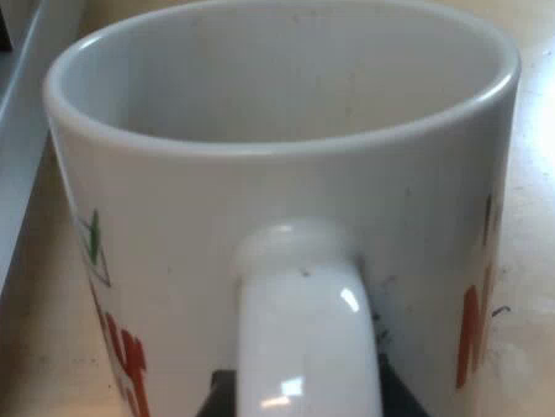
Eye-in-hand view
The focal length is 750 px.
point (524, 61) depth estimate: 35.9 cm
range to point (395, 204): 12.2 cm
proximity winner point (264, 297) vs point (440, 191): Point (264, 297)
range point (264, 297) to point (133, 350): 5.2 cm
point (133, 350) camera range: 14.1 cm
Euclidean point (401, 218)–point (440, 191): 0.9 cm
